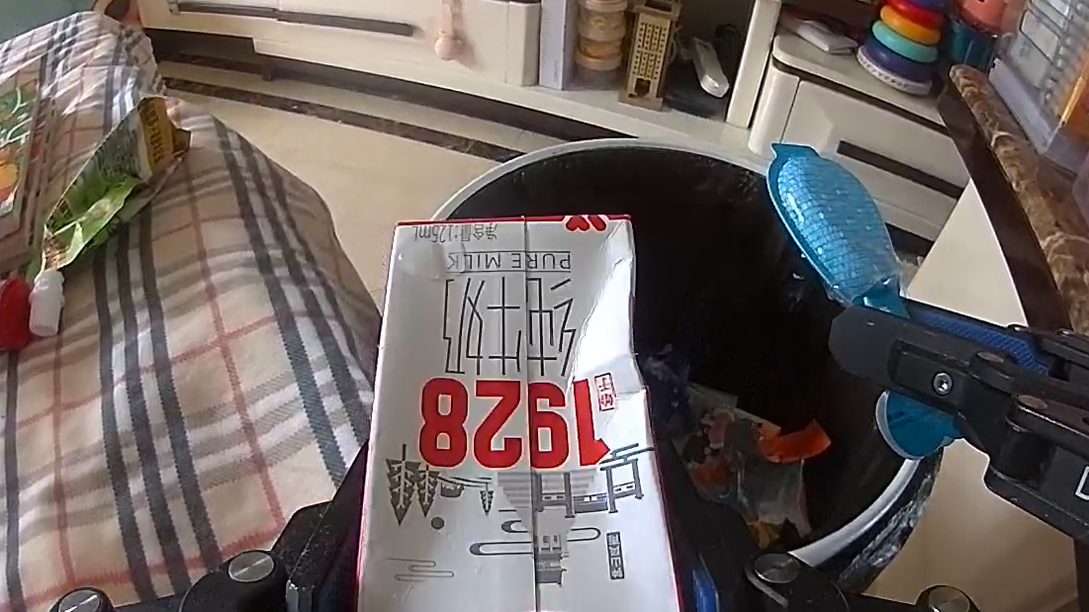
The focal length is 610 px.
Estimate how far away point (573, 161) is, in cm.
27.1
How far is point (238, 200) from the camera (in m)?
0.275
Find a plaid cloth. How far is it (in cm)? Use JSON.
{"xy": [76, 426], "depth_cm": 18.4}
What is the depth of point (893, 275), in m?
0.152
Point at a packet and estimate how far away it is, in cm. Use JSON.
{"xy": [516, 556], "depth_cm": 8.2}
